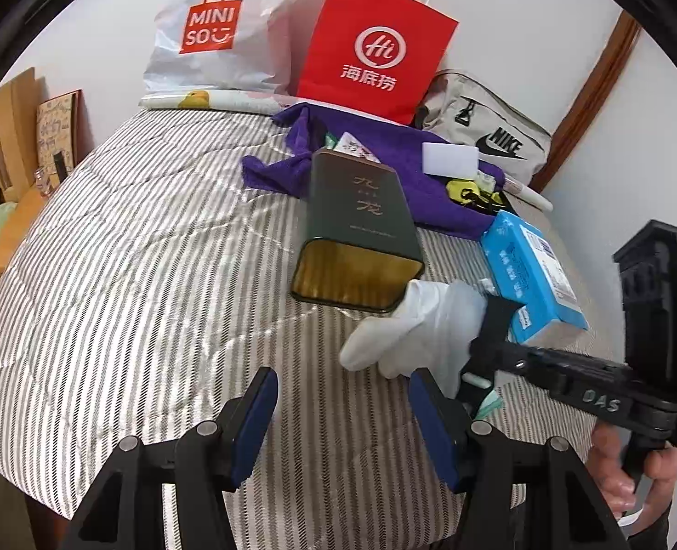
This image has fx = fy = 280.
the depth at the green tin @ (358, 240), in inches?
around 6.4 inches
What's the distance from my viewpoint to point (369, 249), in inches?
around 6.4 inches
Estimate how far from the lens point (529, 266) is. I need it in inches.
around 9.4 inches
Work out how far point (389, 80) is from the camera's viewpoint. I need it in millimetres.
around 416 millimetres
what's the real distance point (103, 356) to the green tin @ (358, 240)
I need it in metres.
around 0.179 metres
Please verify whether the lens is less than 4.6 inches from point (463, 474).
yep
